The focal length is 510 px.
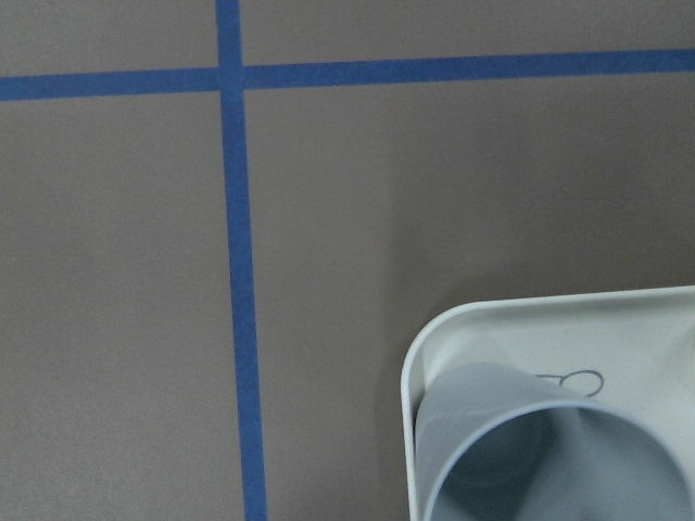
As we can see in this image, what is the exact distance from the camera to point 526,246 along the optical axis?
219mm

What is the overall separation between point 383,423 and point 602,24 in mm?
196

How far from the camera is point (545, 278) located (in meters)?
0.220

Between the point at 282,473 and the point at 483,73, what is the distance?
0.194m

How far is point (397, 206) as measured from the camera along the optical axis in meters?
0.217

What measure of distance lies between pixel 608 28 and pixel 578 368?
0.481 ft

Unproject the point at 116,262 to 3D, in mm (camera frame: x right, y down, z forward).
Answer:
(-99, -1, 217)

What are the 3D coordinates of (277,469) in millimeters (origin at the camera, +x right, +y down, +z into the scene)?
(-31, 91, 223)

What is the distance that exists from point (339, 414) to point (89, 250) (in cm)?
12.9

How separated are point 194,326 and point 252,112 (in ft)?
0.312

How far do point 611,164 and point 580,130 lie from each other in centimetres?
2.0

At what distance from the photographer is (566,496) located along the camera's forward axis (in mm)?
194

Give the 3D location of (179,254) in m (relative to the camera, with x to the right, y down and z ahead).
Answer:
(-0.072, -0.004, 0.217)

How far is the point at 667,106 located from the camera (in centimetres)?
21.7

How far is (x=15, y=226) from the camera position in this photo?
0.707 ft

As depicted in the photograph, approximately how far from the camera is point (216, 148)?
21.5cm

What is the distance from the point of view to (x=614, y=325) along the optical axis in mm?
220

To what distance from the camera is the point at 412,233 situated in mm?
218
